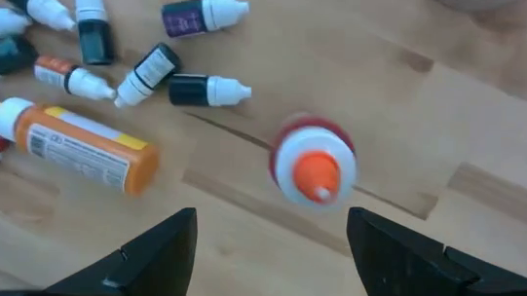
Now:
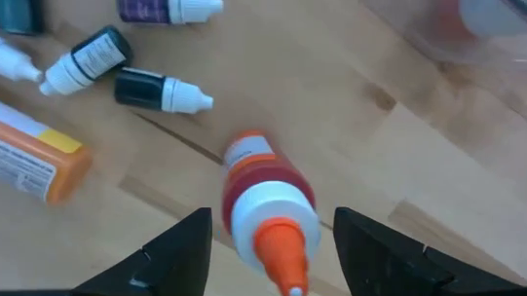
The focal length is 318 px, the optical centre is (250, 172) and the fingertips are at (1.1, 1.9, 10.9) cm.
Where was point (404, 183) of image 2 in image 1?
[460, 145]
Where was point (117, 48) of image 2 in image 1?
[167, 58]
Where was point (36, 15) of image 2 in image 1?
[108, 46]
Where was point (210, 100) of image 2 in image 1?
[249, 90]
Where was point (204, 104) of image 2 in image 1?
[243, 94]
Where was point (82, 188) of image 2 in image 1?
[154, 182]
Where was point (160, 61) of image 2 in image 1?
[205, 65]
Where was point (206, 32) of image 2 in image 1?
[238, 33]
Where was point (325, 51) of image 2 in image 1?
[351, 27]
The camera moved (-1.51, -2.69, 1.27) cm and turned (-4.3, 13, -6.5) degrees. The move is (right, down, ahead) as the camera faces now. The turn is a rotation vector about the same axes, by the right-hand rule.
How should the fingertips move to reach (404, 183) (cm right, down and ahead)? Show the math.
Same point in image 1: (460, 145)
Lens distortion: small
With the camera's turn undone = (460, 145) rotated by (4.3, -13, 6.5) degrees = (372, 143)
Shift in y = 143 - 183 = -40 px
Pixels from centre = 143 - 172 = -29 px
Depth = (focal length * move down - pixels from centre * move ahead) / shift = (318 * (-2.69) - (-29) * 1.27) / (-40) = (-855.42 - (-36.83)) / (-40) = -818.59 / (-40) = 20.5 cm
Right of the camera = (x - centre x) * depth / focal length = (404 - 250) * 20.5 / 318 = 9.9 cm
Down from the camera = (y - centre y) * depth / focal length = (183 - 172) * 20.5 / 318 = 0.7 cm
From the fingertips = (right, down, depth) - fingertips = (9.9, 0.7, 20.5) - (1.1, 1.9, 10.9) = (8.8, -1.2, 9.6) cm
Between the fingers? no
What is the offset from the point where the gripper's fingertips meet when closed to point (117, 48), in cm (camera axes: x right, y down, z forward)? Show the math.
Same point in image 1: (167, 58)
Lens distortion: small
With the camera's turn undone = (167, 58) rotated by (4.3, -13, 6.5) degrees = (97, 4)
Shift in y = 4 - 48 = -44 px
Pixels from centre = 4 - 172 = -168 px
Depth = (focal length * move down - pixels from centre * move ahead) / shift = (318 * (-2.69) - (-168) * 1.27) / (-44) = (-855.42 - (-213.36)) / (-44) = -642.06 / (-44) = 14.6 cm
Right of the camera = (x - centre x) * depth / focal length = (117 - 250) * 14.6 / 318 = -6.1 cm
Down from the camera = (y - centre y) * depth / focal length = (48 - 172) * 14.6 / 318 = -5.7 cm
From the fingertips = (right, down, depth) - fingertips = (-6.1, -5.7, 14.6) - (1.1, 1.9, 10.9) = (-7.2, -7.6, 3.7) cm
Between the fingers? no
